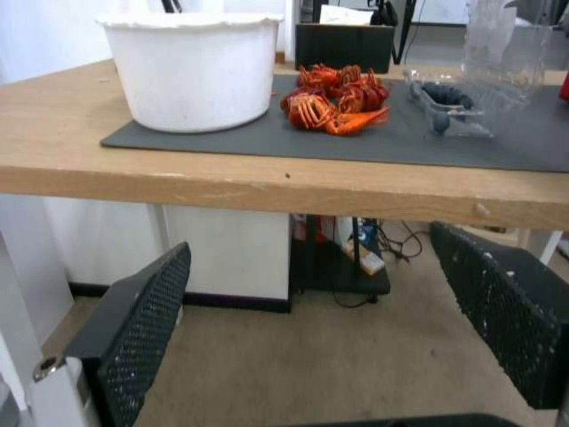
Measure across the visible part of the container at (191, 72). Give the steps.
Actual size ≈ 18.5 cm
Edges: (118, 72), (272, 72)
Apparent size = 272 - 118 = 154 px
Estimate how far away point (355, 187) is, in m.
0.27
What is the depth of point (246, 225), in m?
1.10
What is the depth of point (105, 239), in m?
1.20
